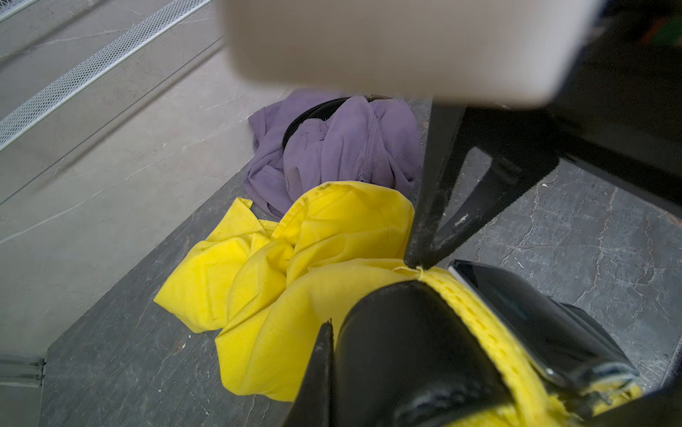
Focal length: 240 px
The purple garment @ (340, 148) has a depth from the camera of 14.8 inches.
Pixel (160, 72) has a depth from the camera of 17.9 inches.
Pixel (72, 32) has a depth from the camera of 14.5 inches.
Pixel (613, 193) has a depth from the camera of 11.7 inches.
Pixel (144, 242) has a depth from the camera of 21.8 inches.
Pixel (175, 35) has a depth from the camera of 17.6 inches.
